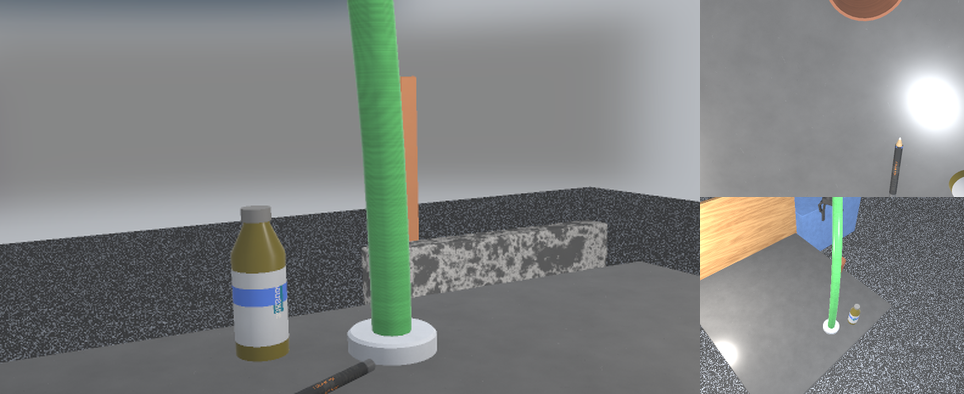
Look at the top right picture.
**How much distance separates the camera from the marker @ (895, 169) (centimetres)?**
58.0 cm

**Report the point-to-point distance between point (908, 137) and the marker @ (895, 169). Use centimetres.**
5.8 cm

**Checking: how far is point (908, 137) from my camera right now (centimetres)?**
56.7 cm

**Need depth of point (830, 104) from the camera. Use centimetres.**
53.3 cm

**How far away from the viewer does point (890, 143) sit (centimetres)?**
57.0 cm

